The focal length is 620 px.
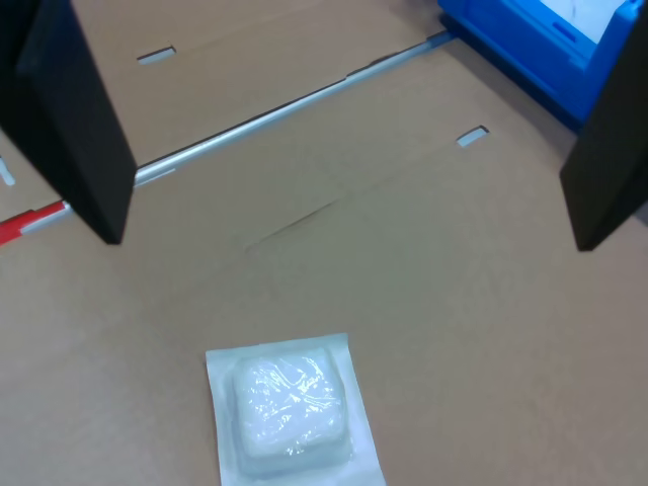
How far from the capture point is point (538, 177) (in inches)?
16.42

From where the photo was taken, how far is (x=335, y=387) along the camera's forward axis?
28.6 cm

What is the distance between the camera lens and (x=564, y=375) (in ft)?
1.110

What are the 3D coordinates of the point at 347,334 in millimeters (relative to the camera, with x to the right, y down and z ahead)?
(11, 50, 334)

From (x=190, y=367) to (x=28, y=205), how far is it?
134 mm

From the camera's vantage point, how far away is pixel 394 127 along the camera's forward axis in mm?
424

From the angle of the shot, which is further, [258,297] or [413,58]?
[413,58]

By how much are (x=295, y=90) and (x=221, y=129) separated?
0.063m

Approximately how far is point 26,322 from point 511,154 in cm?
31.2

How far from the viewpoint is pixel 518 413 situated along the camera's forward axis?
322 millimetres

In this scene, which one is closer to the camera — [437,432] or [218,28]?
[437,432]

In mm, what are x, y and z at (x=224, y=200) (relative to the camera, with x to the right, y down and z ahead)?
(-61, -24, 371)

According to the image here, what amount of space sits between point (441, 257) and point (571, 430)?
115 millimetres

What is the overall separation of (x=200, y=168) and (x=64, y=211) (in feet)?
0.265

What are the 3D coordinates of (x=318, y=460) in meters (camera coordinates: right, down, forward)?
(-0.004, 0.099, 0.284)

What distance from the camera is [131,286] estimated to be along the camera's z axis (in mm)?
332

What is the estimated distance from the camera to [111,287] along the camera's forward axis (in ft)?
1.082

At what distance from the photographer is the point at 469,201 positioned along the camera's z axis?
15.63 inches

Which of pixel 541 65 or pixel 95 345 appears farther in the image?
pixel 541 65

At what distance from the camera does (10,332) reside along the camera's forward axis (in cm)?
30.8

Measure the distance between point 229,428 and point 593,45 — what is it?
325 mm

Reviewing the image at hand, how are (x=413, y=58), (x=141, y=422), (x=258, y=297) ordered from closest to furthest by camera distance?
1. (x=141, y=422)
2. (x=258, y=297)
3. (x=413, y=58)

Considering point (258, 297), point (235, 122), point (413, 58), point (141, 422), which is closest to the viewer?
point (141, 422)
